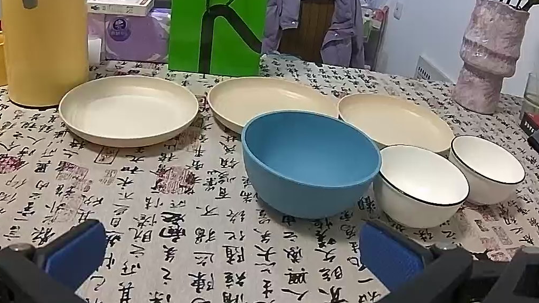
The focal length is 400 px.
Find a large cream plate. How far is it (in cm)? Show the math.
Pixel: (121, 110)
Endpoints: (60, 115), (198, 107)
Size in the image = √((198 - 60)² + (115 - 107)²) = 138 px
True size ≈ 19.5 cm
Depth = focal length × true size / size in the image = 400 × 19.5 / 138 = 56.5 cm
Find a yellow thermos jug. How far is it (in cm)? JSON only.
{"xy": [44, 9], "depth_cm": 49.1}
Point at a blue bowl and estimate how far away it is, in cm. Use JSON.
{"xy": [311, 165], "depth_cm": 45.9}
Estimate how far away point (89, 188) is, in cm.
41.1
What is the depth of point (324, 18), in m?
1.334
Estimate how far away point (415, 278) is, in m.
0.074
